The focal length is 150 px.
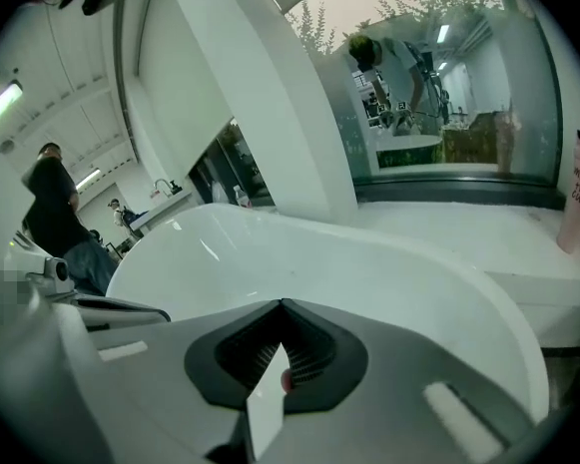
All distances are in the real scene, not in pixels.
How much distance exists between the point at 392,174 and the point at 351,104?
350 millimetres

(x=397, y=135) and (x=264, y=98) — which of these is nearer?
(x=264, y=98)

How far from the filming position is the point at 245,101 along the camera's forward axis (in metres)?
0.315

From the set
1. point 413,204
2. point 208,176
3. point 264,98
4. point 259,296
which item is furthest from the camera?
point 208,176

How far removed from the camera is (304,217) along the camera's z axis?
1.516 ft

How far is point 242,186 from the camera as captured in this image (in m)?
1.241

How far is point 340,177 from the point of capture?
0.433m

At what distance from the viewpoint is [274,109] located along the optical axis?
292 millimetres

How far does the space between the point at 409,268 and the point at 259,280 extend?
0.640m

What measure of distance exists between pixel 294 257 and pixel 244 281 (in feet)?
1.425

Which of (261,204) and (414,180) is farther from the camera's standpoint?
(261,204)

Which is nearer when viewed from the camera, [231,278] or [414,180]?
[414,180]

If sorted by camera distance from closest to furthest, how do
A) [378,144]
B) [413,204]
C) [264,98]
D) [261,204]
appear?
[264,98]
[413,204]
[378,144]
[261,204]

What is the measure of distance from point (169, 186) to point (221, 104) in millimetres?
1192

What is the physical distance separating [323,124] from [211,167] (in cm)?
117.8

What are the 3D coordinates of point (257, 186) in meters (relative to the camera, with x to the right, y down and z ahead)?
(-0.279, -0.391, 1.235)

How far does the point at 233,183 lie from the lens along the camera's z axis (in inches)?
47.54

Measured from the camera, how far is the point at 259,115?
0.324 m

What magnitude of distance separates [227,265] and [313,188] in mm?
639

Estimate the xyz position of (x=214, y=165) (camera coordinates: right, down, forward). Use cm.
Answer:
(-61.1, -54.1, 108.0)

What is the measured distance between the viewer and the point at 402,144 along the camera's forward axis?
488 millimetres

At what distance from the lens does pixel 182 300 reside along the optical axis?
68.3 centimetres

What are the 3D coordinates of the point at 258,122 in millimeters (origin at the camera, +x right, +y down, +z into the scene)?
(-82, -289, 340)
